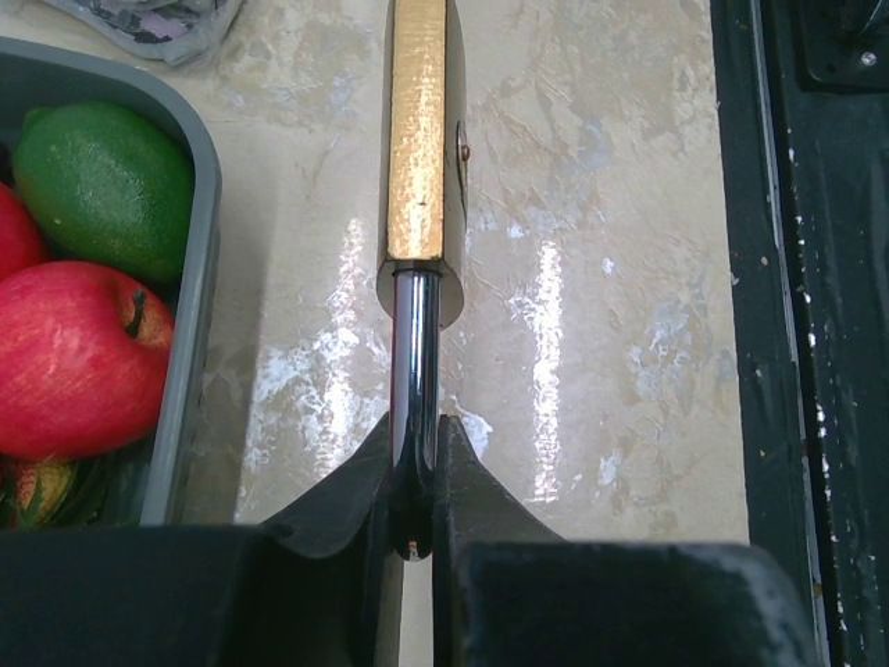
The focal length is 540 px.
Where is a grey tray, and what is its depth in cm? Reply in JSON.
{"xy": [42, 75], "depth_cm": 23.1}
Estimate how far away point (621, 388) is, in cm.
27.9
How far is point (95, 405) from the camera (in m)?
0.19
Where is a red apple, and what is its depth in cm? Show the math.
Pixel: (85, 332)
Opposite edges: (86, 263), (86, 455)
Size in pixels = 455 - 263 = 192 px
Real size ≈ 7.3 cm
Distance = focal length × real size / size in pixels = 540 × 7.3 / 192 = 20.5 cm
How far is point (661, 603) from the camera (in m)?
0.03
